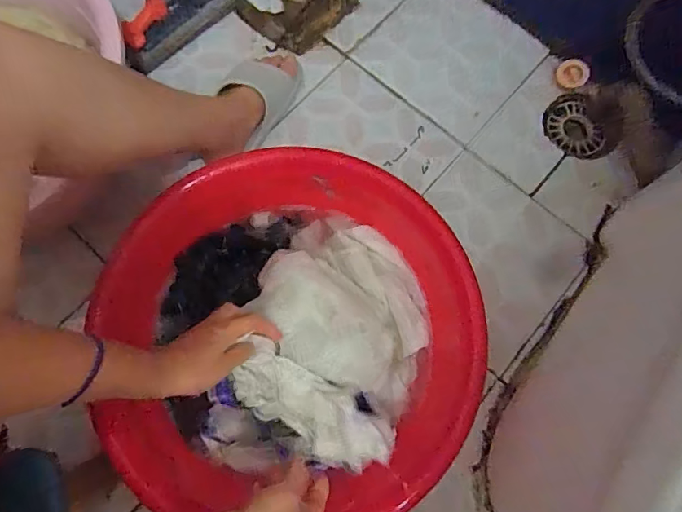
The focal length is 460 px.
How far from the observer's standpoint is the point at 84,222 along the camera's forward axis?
66.9 cm

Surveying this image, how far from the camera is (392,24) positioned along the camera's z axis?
770mm

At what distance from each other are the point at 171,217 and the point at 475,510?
0.523 metres

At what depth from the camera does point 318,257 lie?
59.7 cm

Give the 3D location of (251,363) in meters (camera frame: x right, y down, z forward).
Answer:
(-0.095, 0.114, 0.485)

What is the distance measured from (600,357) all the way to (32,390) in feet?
2.015

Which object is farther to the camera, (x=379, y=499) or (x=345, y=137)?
(x=345, y=137)

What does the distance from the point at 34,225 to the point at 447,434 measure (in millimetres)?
626

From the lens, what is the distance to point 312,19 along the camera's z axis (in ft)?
2.407

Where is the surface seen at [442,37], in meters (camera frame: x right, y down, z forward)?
(0.172, -0.368, 0.770)

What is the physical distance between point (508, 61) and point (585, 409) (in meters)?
0.546

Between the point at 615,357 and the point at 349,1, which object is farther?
the point at 349,1

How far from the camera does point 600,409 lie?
57.2cm

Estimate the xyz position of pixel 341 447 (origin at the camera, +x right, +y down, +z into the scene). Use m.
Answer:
(0.000, 0.199, 0.474)

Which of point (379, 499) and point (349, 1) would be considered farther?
point (349, 1)

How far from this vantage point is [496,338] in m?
0.629

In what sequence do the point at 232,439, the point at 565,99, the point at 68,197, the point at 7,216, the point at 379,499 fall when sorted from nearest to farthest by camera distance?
the point at 7,216
the point at 379,499
the point at 232,439
the point at 68,197
the point at 565,99

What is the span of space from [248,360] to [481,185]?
1.393ft

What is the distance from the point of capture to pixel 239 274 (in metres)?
0.585

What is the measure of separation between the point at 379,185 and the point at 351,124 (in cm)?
21.7

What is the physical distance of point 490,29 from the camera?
2.541 feet

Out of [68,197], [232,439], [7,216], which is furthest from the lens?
[68,197]

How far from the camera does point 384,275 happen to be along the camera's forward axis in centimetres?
58.0
